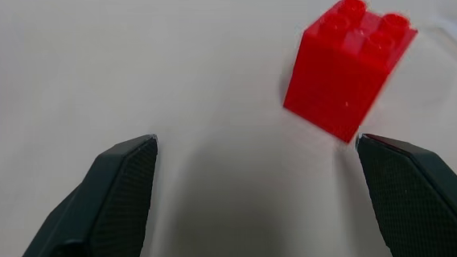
The range from the camera to the red studded cube is 9.4 cm.
The red studded cube measures 2.8 cm across.
The length of the red studded cube is about 4.3 cm.
